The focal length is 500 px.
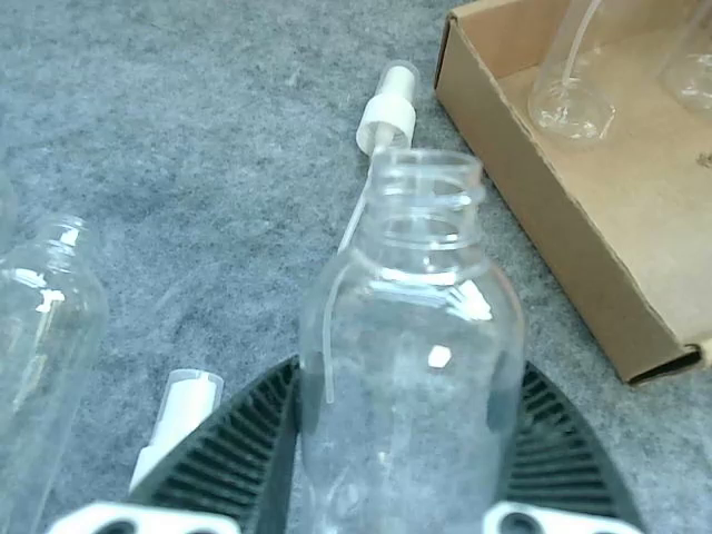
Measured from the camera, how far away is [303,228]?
0.20 meters

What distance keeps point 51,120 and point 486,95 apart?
0.19 m

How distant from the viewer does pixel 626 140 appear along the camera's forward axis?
0.732 feet

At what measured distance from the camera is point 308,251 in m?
0.20

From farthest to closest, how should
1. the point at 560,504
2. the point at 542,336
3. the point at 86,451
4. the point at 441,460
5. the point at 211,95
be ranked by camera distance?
the point at 211,95 → the point at 542,336 → the point at 86,451 → the point at 441,460 → the point at 560,504

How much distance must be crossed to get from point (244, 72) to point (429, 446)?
199mm

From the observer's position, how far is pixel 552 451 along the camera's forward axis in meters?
0.10

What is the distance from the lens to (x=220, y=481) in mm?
87

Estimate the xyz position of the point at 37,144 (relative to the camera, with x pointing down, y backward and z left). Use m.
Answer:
(-0.053, -0.215, 0.142)

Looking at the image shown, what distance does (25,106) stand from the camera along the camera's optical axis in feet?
0.73

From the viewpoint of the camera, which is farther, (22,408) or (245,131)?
(245,131)

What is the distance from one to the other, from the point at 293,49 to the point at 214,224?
4.06 inches

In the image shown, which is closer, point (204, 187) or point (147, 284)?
point (147, 284)

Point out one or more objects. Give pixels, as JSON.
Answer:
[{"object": "held bottle", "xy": [412, 289]}]

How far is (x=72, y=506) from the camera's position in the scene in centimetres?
15.4

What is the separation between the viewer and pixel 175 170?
21.1cm

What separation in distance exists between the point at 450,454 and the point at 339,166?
14.1cm

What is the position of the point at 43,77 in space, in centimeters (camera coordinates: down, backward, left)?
(-8.8, -23.2, 15.0)
